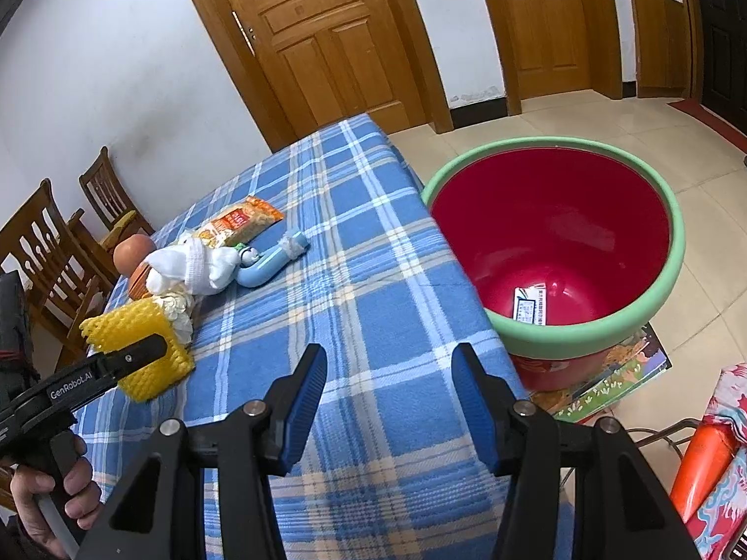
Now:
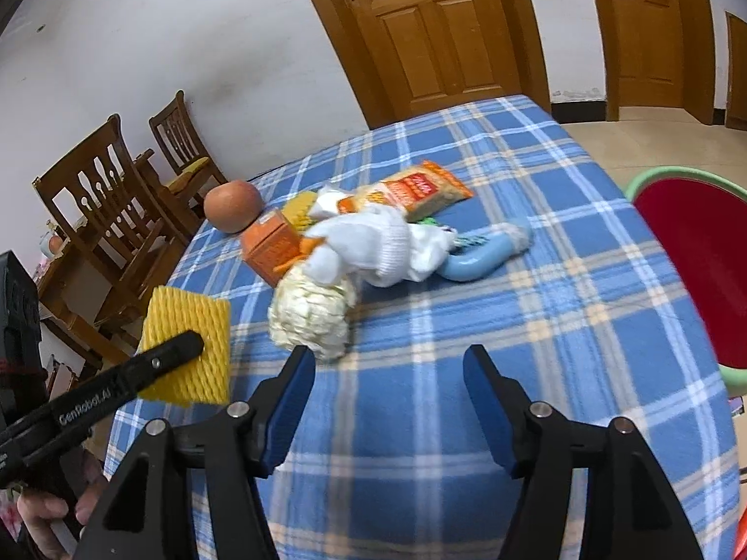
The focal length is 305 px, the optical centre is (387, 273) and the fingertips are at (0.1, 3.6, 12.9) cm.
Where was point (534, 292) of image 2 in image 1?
[300, 286]
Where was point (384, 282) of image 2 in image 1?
[190, 290]
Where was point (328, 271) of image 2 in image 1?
[155, 283]
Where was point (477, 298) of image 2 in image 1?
[262, 298]
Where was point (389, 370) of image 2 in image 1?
[207, 359]
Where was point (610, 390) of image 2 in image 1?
[343, 358]
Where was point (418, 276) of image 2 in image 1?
[216, 285]
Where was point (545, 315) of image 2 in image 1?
[303, 302]
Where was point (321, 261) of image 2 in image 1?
[151, 278]
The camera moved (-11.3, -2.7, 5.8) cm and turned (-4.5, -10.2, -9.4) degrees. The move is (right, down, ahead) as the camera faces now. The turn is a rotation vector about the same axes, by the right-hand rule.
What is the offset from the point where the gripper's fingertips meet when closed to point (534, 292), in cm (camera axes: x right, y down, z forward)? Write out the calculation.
Match in image 1: (300, 286)
Lens distortion: too large to triangulate
Estimated depth ≈ 16.8 cm
Right of the camera ≈ 8.9 cm
Down from the camera ≈ 1.1 cm
From the fingertips = (right, down, depth) - fingertips = (8.9, 1.1, 16.8) - (0.1, 3.6, 12.9) = (8.8, -2.5, 3.9) cm
Between the fingers? no
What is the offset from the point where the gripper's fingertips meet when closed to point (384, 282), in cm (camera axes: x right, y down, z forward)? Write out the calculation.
Match in image 1: (190, 290)
Lens distortion: too large to triangulate
Estimated depth ≈ 17.5 cm
Right of the camera = (x - centre x) × depth / focal length = (384 - 387) × 17.5 / 305 = -0.2 cm
Down from the camera = (y - centre y) × depth / focal length = (282 - 273) × 17.5 / 305 = 0.5 cm
From the fingertips = (right, down, depth) - fingertips = (-0.2, 0.5, 17.5) - (0.1, 3.6, 12.9) = (-0.3, -3.1, 4.6) cm
Between the fingers? no
